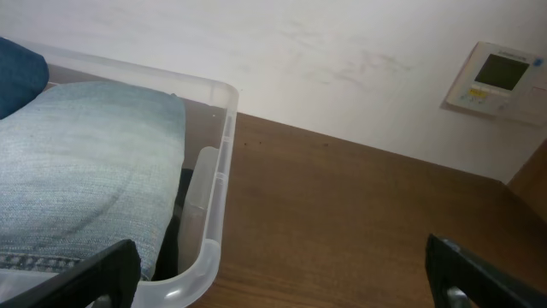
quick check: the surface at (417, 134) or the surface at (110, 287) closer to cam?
the surface at (110, 287)
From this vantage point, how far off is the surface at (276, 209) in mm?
about 377 mm
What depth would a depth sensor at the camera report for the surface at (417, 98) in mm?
about 574 mm
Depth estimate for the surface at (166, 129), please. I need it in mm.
about 260 mm
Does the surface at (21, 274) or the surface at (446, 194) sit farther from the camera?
the surface at (446, 194)
